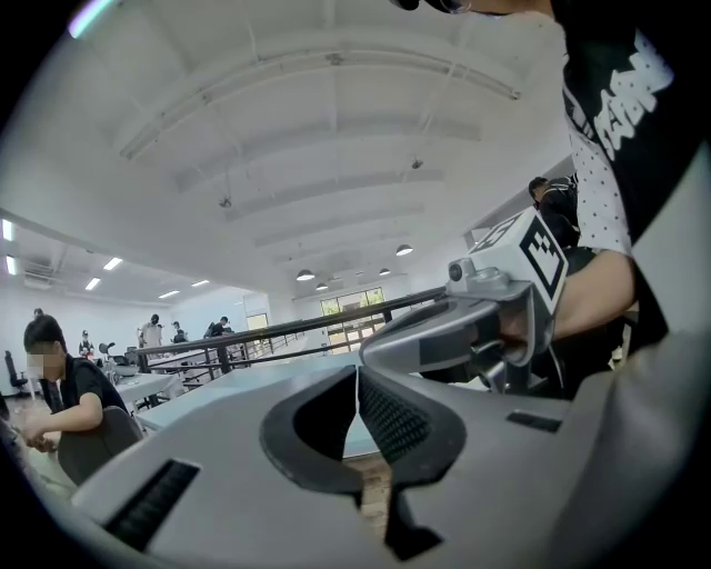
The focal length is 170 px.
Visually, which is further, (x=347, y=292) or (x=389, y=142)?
(x=347, y=292)

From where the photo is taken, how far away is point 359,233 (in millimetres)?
5777

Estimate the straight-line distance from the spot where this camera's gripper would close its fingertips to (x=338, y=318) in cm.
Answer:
112.4

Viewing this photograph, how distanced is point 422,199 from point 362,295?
4034mm

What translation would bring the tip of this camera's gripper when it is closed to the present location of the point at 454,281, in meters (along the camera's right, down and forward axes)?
(0.099, -0.055, 0.052)

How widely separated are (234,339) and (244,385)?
608mm

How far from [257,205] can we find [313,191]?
1351 millimetres

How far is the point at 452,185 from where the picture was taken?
3506 millimetres

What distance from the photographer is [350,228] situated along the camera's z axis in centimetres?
525.6

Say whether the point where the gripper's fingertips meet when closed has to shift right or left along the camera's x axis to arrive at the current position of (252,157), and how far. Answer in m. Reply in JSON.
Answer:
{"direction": "left", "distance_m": 1.603}

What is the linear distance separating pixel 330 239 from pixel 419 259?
3.505 m

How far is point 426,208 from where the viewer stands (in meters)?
5.026

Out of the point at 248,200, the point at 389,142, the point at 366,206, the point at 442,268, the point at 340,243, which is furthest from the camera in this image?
the point at 340,243

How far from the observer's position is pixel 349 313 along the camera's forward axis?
1.218 meters

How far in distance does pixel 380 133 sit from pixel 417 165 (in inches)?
31.36

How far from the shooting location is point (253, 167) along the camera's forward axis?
2312 millimetres

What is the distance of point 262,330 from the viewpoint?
3.933ft

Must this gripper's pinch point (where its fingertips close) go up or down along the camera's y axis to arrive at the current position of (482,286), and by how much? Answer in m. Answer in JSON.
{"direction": "up", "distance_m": 0.051}

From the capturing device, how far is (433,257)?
18.082ft

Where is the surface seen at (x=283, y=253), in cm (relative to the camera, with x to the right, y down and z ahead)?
(-244.7, -102.8, 558.6)

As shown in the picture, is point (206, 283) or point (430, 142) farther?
point (206, 283)

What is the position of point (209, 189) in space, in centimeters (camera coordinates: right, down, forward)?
(-268.3, -174.9, 230.1)

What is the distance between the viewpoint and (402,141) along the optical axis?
2511 mm

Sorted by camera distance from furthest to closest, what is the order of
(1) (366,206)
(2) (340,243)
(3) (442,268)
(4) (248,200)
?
1. (2) (340,243)
2. (3) (442,268)
3. (1) (366,206)
4. (4) (248,200)

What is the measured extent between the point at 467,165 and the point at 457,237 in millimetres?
1932

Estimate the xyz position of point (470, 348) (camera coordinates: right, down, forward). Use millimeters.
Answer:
(83, 46, 100)

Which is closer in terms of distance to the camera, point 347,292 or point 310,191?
point 310,191
